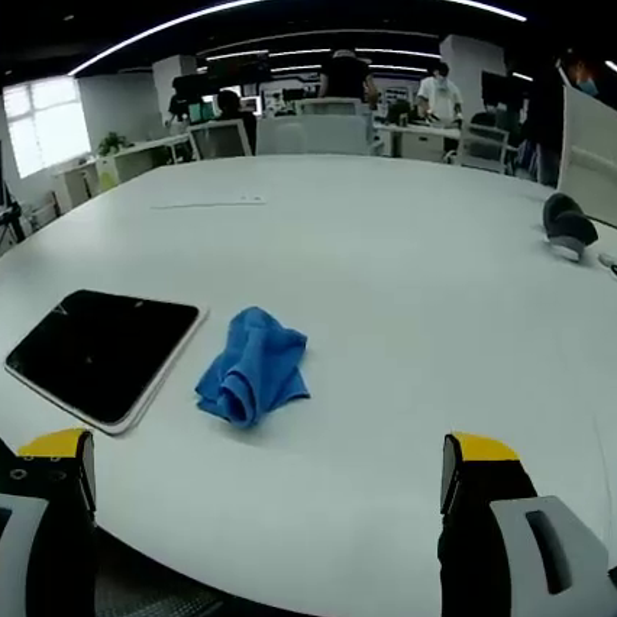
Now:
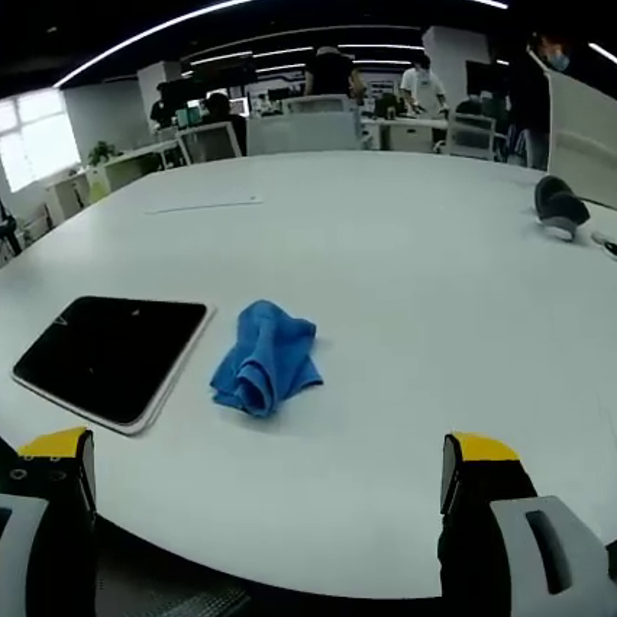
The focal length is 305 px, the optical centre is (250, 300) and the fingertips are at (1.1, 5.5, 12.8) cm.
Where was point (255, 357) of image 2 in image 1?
[239, 367]
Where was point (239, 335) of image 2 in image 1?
[228, 342]
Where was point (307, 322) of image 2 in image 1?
[298, 333]
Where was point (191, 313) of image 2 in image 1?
[184, 315]
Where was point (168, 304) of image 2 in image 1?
[162, 304]
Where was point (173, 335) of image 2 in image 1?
[165, 335]
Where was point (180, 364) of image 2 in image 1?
[168, 366]
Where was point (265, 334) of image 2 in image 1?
[254, 343]
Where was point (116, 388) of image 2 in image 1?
[106, 386]
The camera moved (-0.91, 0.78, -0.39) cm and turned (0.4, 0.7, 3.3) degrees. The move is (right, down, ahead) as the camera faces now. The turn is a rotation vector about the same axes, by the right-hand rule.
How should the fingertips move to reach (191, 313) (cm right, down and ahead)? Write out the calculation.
Same point in image 1: (184, 315)
Lens distortion: small
Without the rotation = (184, 315) rotated by (-0.4, -0.7, -3.3) degrees = (181, 321)
Disparity in x = 181 − 191 = -10 px
Pixels from centre = 181 − 250 = -69 px
Depth = (focal length × move right − pixels from centre × move ahead) / disparity = (305 × (-0.91) − (-69) × (-0.39)) / (-10) = (-277.55 − 26.91) / (-10) = -304.46 / (-10) = 30.4 cm
Right of the camera = (x − centre x) × depth / focal length = (191 − 250) × 30.4 / 305 = -5.9 cm
Down from the camera = (y − centre y) × depth / focal length = (313 − 300) × 30.4 / 305 = 1.3 cm
From the fingertips = (right, down, depth) − fingertips = (-5.9, 1.3, 30.4) − (1.1, 5.5, 12.8) = (-7.0, -4.2, 17.6) cm
Would closing now pinch that exact spot? no
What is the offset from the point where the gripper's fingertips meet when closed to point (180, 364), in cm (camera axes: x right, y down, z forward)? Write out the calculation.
Same point in image 1: (168, 366)
Lens distortion: small
Without the rotation = (168, 366) rotated by (-0.4, -0.7, -3.3) degrees = (168, 373)
Disparity in x = 168 − 180 = -12 px
Pixels from centre = 168 − 250 = -82 px
Depth = (focal length × move right − pixels from centre × move ahead) / disparity = (305 × (-0.91) − (-82) × (-0.39)) / (-12) = (-277.55 − 31.98) / (-12) = -309.53 / (-12) = 25.8 cm
Right of the camera ≈ -6.1 cm
Down from the camera ≈ 5.6 cm
From the fingertips = (right, down, depth) − fingertips = (-6.1, 5.6, 25.8) − (1.1, 5.5, 12.8) = (-7.2, 0.1, 13.0) cm
Would closing now pinch that exact spot? no
